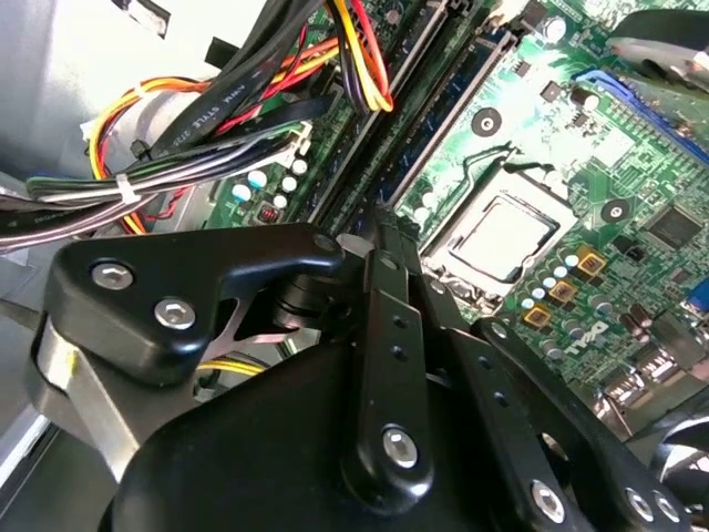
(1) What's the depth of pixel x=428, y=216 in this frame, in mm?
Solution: 195 mm
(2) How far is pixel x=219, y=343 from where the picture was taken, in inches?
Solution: 3.7 in
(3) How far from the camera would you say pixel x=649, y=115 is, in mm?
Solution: 163 mm
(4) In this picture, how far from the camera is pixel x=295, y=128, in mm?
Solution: 151 mm
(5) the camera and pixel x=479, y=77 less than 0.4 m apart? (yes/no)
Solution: yes
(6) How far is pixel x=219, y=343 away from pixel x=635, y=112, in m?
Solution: 0.176 m
